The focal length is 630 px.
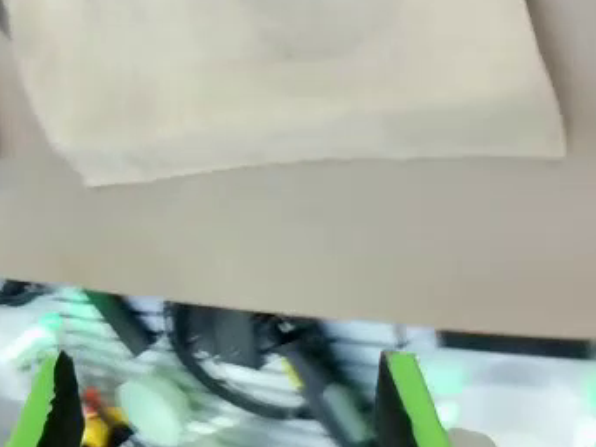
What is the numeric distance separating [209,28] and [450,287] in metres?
0.233

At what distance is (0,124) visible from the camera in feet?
1.917

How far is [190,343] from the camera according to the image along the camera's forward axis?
0.786 meters

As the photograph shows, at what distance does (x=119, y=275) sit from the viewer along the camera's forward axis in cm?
58.5

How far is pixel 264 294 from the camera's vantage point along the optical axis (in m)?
0.495

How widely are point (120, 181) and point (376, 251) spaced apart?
0.770 feet

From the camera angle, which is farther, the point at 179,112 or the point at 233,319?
the point at 233,319

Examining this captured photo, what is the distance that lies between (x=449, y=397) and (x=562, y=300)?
27.4cm

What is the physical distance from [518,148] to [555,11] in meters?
0.080

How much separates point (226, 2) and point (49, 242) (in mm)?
360

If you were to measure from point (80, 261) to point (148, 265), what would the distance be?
10.1 centimetres

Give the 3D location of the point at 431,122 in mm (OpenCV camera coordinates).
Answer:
(77, -56, 351)

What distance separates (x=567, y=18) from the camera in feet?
0.991

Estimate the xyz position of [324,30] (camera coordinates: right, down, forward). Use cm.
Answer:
(1.7, -11.3, 36.2)

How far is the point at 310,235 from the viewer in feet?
1.469

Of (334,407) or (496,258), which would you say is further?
(334,407)

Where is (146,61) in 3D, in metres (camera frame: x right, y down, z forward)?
(-0.109, -0.118, 0.440)

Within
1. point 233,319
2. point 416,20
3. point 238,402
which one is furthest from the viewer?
point 238,402

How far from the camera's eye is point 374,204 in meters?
0.410

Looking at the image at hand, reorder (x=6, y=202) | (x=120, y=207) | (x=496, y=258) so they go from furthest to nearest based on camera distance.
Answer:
1. (x=6, y=202)
2. (x=120, y=207)
3. (x=496, y=258)

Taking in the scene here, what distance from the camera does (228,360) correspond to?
0.759 metres

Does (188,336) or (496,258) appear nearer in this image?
(496,258)

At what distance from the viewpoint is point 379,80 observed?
0.349 metres
